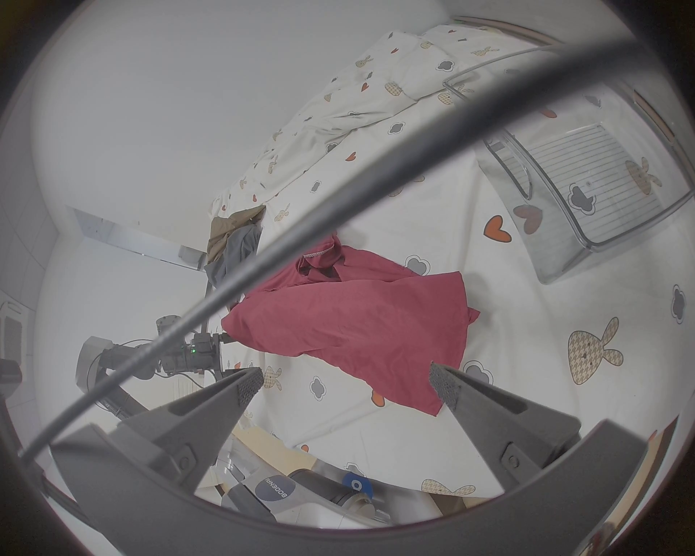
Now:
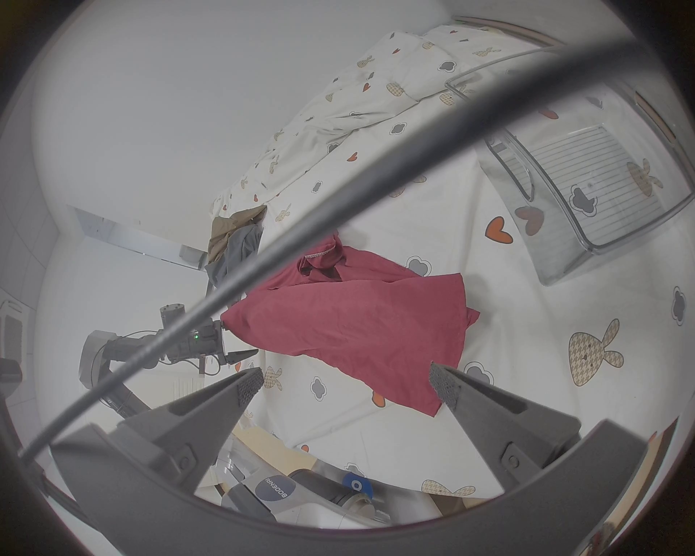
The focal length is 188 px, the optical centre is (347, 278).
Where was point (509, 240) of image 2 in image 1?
[508, 239]
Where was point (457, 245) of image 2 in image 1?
[455, 244]
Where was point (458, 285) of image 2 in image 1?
[458, 283]
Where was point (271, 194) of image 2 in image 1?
[270, 194]
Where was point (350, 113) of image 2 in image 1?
[349, 113]
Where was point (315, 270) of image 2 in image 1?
[314, 269]
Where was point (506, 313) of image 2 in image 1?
[505, 312]
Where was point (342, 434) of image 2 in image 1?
[342, 434]
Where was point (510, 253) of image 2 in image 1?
[509, 252]
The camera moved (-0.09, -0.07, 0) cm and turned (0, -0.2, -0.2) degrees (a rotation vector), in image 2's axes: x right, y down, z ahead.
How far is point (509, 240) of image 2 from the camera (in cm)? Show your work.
In image 1: (508, 239)
Lens distortion: too large to triangulate
Estimated depth: about 19.1 cm
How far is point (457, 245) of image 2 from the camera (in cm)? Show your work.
In image 1: (455, 244)
Lens distortion: too large to triangulate
Estimated depth: about 23.8 cm
